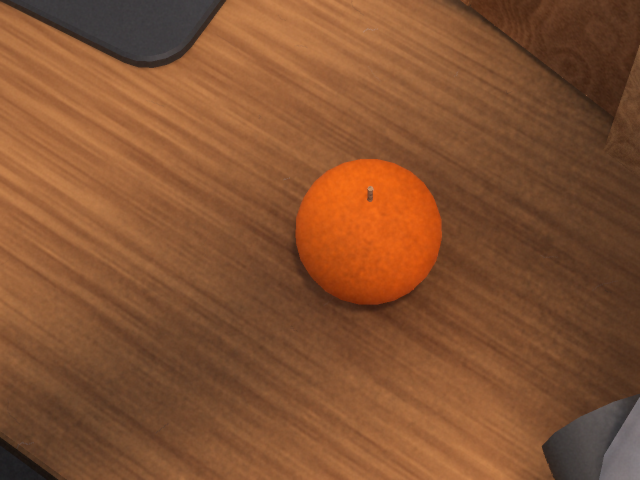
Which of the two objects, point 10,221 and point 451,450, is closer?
point 451,450

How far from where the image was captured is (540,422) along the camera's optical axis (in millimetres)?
628

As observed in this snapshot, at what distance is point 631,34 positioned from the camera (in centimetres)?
63.4

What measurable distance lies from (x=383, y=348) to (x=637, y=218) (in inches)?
5.69

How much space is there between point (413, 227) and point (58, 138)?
20.3cm

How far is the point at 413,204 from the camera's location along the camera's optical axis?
0.614m

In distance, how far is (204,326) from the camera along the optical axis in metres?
0.652

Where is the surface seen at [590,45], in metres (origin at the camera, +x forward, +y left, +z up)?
(0.665, -0.132, 0.095)

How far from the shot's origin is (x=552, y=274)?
2.172 ft

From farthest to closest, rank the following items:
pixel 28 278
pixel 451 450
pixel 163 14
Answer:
1. pixel 163 14
2. pixel 28 278
3. pixel 451 450

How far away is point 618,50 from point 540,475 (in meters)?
0.204

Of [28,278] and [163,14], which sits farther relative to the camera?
[163,14]

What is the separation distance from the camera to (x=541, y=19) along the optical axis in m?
0.681

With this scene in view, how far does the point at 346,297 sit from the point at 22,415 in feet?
0.525

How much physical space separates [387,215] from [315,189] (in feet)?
0.126

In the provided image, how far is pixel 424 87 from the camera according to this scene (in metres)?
0.711

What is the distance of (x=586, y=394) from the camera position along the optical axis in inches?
24.97

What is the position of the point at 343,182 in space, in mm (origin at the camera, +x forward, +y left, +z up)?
(617, -11, 26)

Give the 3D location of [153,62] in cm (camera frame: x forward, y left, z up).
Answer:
(71.2, 8.7, 9.3)

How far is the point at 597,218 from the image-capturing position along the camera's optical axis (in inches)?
26.59

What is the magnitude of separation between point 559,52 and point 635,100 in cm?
6.3

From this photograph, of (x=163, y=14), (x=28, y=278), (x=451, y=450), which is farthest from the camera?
(x=163, y=14)

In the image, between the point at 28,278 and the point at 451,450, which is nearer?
the point at 451,450
